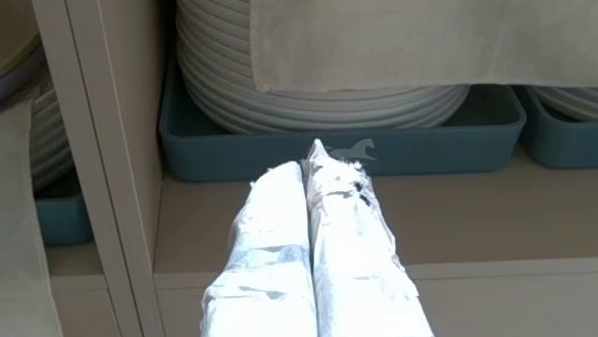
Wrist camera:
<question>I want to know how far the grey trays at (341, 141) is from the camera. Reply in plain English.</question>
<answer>The grey trays at (341, 141) has a depth from the camera of 45.6 cm.</answer>
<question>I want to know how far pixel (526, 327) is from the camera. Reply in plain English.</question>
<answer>Pixel (526, 327) has a depth from the camera of 45.9 cm.</answer>
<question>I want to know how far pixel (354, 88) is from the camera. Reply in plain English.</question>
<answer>Pixel (354, 88) has a depth from the camera of 42.8 cm.</answer>
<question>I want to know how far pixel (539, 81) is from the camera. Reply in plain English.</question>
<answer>Pixel (539, 81) has a depth from the camera of 45.1 cm.</answer>
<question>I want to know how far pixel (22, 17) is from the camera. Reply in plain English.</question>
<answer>Pixel (22, 17) has a depth from the camera of 46.6 cm.</answer>
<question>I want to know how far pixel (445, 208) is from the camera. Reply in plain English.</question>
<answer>Pixel (445, 208) has a depth from the camera of 45.3 cm.</answer>
